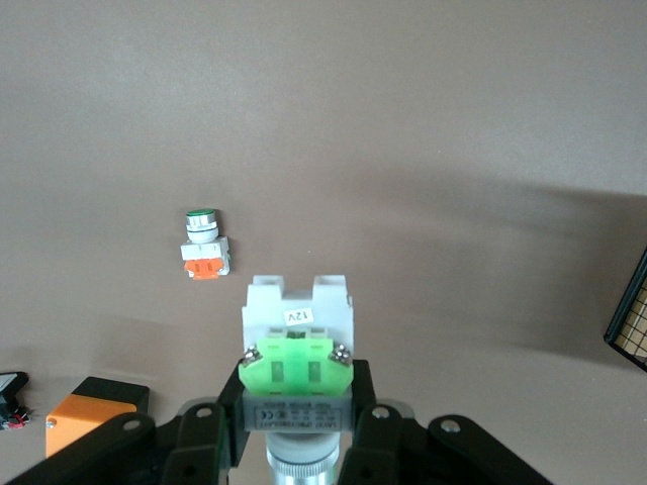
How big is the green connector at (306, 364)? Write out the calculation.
Physical span: about 3.7 cm
Endpoints: (241, 364), (351, 364)
Apparent span = 351 - 241 = 110 px
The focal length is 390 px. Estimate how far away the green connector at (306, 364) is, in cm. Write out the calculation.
Distance = focal length * physical span / apparent span = 390 * 3.7 / 110 = 13.1 cm
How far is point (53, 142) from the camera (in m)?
0.36
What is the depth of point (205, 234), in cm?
35.9
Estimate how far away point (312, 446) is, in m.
0.14
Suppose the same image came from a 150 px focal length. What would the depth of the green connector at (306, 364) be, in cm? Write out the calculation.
Distance = focal length * physical span / apparent span = 150 * 3.7 / 110 = 5.0 cm
